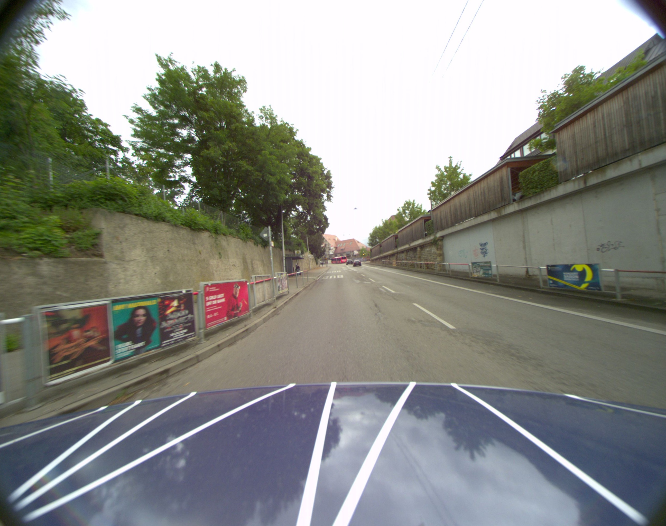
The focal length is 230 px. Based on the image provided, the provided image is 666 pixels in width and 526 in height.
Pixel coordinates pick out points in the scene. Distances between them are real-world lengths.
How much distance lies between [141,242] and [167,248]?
3.78 ft

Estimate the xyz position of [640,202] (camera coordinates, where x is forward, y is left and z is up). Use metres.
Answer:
(7.50, -9.82, 2.01)

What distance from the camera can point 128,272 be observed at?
23.4 feet

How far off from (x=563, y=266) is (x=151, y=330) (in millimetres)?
12353

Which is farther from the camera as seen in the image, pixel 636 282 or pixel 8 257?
pixel 636 282

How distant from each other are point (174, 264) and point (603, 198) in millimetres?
16316

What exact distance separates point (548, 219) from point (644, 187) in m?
3.46

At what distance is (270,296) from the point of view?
8683mm

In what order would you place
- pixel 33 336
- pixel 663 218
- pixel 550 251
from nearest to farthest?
pixel 33 336 < pixel 663 218 < pixel 550 251

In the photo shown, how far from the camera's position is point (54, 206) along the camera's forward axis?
655 cm

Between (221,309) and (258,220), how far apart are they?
27.1 m

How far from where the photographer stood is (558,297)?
28.0ft

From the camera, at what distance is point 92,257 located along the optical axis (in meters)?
6.26

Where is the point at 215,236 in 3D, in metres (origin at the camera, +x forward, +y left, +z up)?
(12.93, 6.55, 1.62)

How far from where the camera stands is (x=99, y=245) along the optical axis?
6553mm

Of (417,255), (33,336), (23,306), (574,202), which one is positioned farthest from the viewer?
(417,255)

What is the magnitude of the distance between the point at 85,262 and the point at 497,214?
18.0m

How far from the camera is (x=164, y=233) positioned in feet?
29.6

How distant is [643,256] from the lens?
7.57 meters

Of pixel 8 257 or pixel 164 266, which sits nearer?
pixel 8 257

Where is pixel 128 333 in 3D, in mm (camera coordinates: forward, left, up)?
(3344, 2936, -967)

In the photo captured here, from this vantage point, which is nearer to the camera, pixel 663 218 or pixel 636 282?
pixel 663 218

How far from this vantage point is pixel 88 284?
598cm
